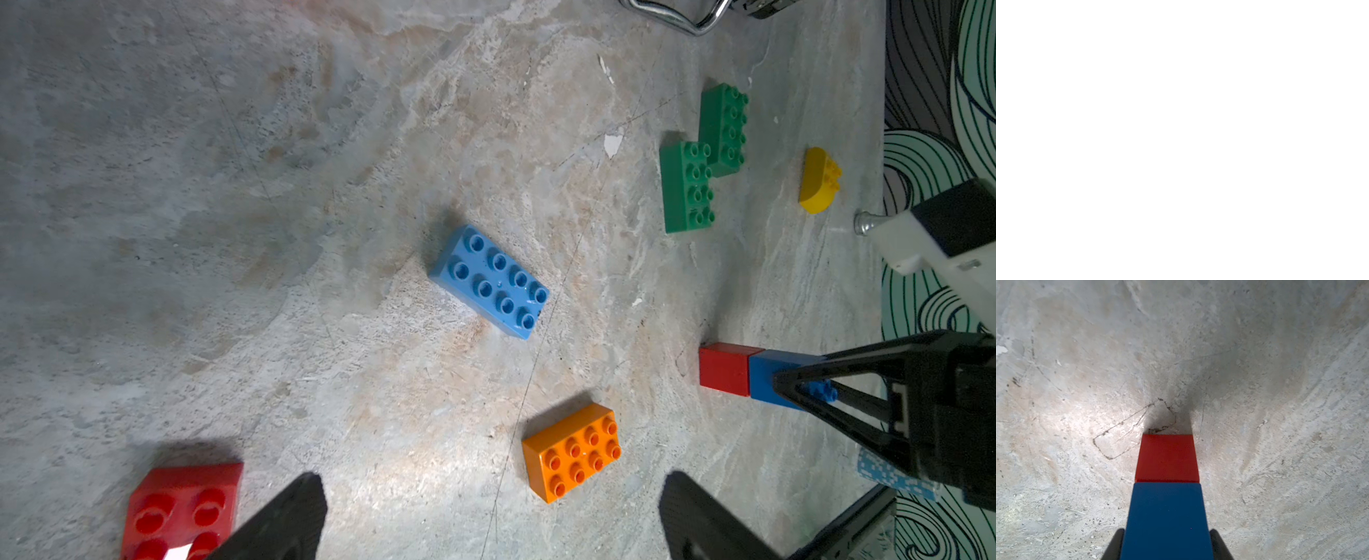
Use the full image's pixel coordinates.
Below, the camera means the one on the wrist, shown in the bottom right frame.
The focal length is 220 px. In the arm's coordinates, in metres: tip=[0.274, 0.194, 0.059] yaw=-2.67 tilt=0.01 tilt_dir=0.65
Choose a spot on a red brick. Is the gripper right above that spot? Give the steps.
Red brick: pixel (1166, 457)
Going straight down, the gripper lands at: (1165, 542)
Offset right in the picture ≈ -0.001 m
Offset up in the picture ≈ 0.016 m
Picture right, in the arm's axes = (cos(yaw), sin(yaw)) = (cos(-2.67), sin(-2.67)) = (-0.891, -0.454)
Picture up, in the arm's axes = (-sin(yaw), cos(yaw)) = (0.454, -0.891)
Move = offset right × picture right + offset up × picture up = -0.001 × (-0.891, -0.454) + 0.016 × (0.454, -0.891) = (0.008, -0.014) m
Target = tip + move = (0.274, 0.194) + (0.008, -0.014) = (0.282, 0.180) m
Distance to move = √(0.008² + (-0.014)²) = 0.016 m
Lined up (within 0.02 m)? 0.016 < 0.02, so yes
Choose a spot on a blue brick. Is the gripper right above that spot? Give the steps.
Blue brick: pixel (1165, 511)
Going straight down, the gripper lands at: (1165, 542)
Offset right in the picture ≈ -0.001 m
Offset up in the picture ≈ 0.016 m
Picture right, in the arm's axes = (cos(yaw), sin(yaw)) = (cos(-2.67), sin(-2.67)) = (-0.891, -0.454)
Picture up, in the arm's axes = (-sin(yaw), cos(yaw)) = (0.454, -0.891)
Move = offset right × picture right + offset up × picture up = -0.001 × (-0.891, -0.454) + 0.016 × (0.454, -0.891) = (0.008, -0.014) m
Target = tip + move = (0.274, 0.194) + (0.008, -0.014) = (0.282, 0.180) m
Distance to move = √(0.008² + (-0.014)²) = 0.016 m
Lined up (within 0.02 m)? 0.016 < 0.02, so yes
